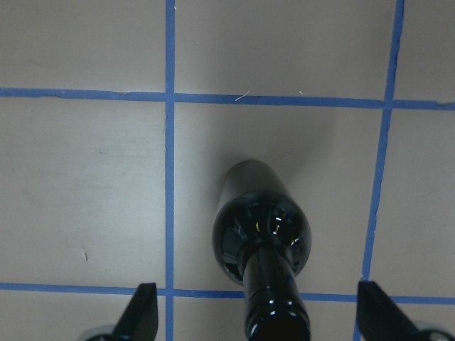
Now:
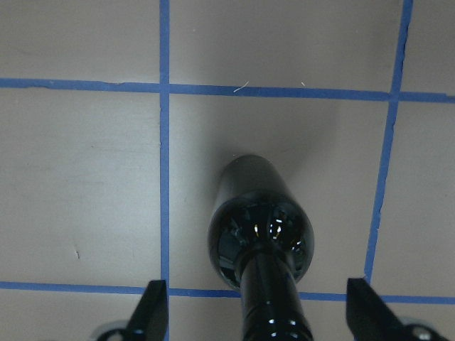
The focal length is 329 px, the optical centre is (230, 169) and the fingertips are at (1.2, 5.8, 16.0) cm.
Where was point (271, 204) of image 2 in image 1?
[271, 204]
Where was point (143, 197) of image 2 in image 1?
[149, 200]
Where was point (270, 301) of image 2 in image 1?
[270, 286]
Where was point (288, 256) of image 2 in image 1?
[287, 250]
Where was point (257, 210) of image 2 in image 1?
[257, 209]
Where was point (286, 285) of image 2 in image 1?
[284, 276]
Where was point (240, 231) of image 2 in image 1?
[242, 228]
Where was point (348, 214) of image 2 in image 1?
[345, 216]
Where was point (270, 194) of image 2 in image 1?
[270, 194]
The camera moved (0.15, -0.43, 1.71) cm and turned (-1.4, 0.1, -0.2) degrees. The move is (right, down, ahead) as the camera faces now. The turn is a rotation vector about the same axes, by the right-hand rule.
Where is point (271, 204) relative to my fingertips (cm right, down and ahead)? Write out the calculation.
In image 1: (271, 204)
Lens distortion: small
Corrected for the turn = (271, 204) rotated by (1.4, -0.1, 0.2) degrees = (270, 196)
Shift in y = 196 - 204 = -8 px, too small to triangulate
Depth by eye: about 20.8 cm
Right of the camera = (x - centre x) * depth / focal length = (271 - 230) * 20.8 / 329 = 2.6 cm
Down from the camera = (y - centre y) * depth / focal length = (204 - 169) * 20.8 / 329 = 2.2 cm
Offset = (right, down, depth) - fingertips = (2.6, 2.2, 20.8) - (1.2, 5.8, 16.0) = (1.4, -3.6, 4.8) cm
Between the fingers? no
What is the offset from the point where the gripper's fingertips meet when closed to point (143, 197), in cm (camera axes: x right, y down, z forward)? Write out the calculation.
In image 1: (149, 200)
Lens distortion: small
Corrected for the turn = (149, 200) rotated by (1.4, -0.1, 0.2) degrees = (148, 192)
Shift in x = 148 - 143 = 5 px, too small to triangulate
Depth by eye: about 37.0 cm
Right of the camera = (x - centre x) * depth / focal length = (143 - 230) * 37.0 / 329 = -9.8 cm
Down from the camera = (y - centre y) * depth / focal length = (197 - 169) * 37.0 / 329 = 3.1 cm
Offset = (right, down, depth) - fingertips = (-9.8, 3.1, 37.0) - (1.2, 5.8, 16.0) = (-11.0, -2.7, 21.0) cm
Between the fingers? no
